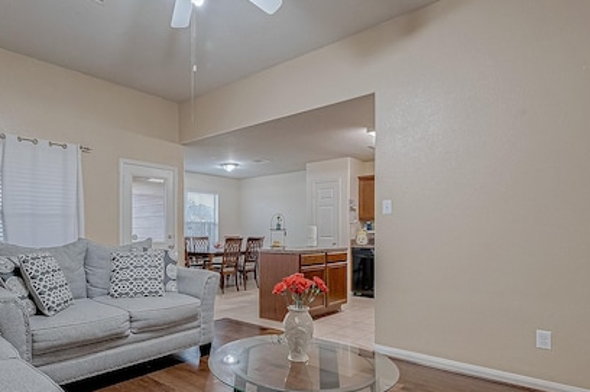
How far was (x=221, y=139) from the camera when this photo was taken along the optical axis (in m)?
5.06

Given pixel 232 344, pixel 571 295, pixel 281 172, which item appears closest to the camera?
pixel 232 344

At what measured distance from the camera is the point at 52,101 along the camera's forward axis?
379 centimetres

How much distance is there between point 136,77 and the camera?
13.9 feet

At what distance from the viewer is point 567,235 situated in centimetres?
279

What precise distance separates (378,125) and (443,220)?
0.98 meters

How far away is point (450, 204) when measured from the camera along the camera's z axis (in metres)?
3.18

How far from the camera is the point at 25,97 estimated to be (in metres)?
3.58

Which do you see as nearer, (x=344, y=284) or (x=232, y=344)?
(x=232, y=344)

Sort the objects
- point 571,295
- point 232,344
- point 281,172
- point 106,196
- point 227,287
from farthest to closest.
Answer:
point 281,172 → point 227,287 → point 106,196 → point 571,295 → point 232,344

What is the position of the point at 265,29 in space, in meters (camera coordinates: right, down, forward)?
(-0.29, -1.43, 3.47)

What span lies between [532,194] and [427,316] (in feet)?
3.76

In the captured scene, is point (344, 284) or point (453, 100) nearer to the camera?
point (453, 100)

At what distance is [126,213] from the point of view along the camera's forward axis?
4410 millimetres

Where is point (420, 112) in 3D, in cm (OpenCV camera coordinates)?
(96, -65, 336)

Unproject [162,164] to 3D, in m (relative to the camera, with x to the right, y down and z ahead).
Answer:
(-1.78, -0.41, 4.93)

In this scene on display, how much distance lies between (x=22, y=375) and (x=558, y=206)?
322 cm

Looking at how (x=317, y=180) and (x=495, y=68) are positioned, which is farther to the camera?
(x=317, y=180)

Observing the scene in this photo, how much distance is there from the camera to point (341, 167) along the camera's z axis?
22.7 feet

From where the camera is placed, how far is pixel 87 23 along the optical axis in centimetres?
314

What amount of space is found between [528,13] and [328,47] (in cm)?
153

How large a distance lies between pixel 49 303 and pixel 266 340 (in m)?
1.47

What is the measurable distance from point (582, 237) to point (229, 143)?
3.89m
